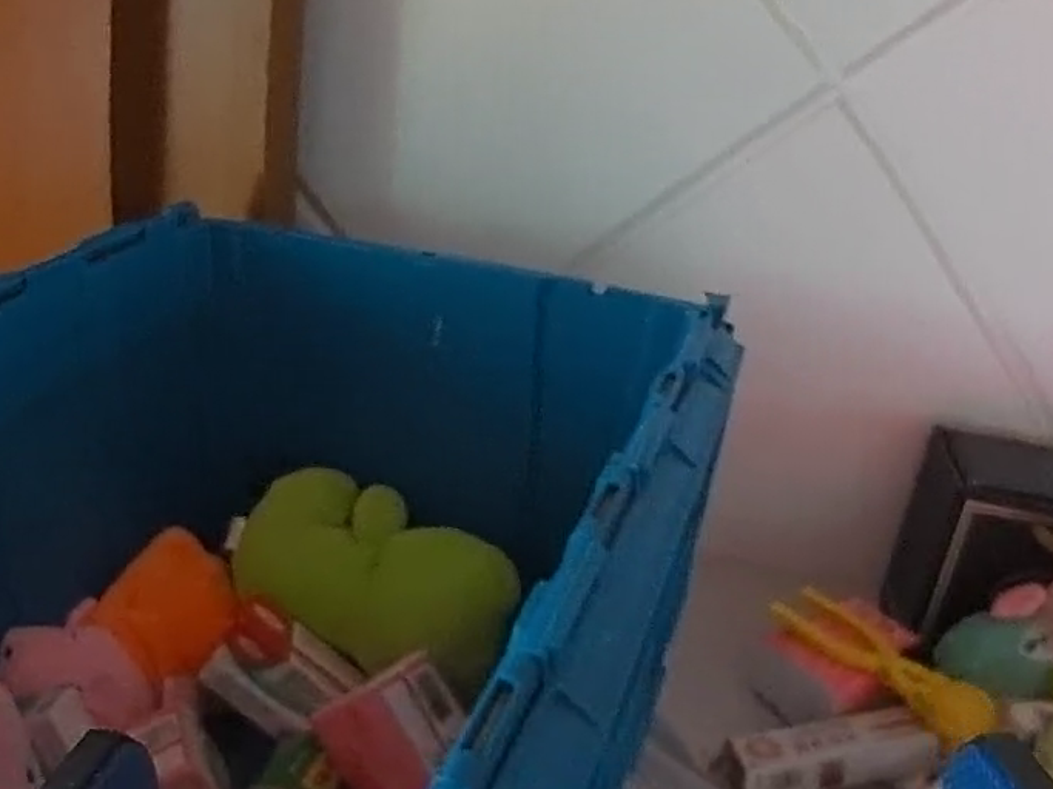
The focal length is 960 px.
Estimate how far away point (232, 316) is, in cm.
66.7
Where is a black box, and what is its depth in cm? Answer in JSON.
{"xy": [985, 489], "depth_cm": 66.5}
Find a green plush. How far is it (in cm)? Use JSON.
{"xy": [335, 552], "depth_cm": 60.5}
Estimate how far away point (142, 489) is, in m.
0.624
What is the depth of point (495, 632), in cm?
58.4
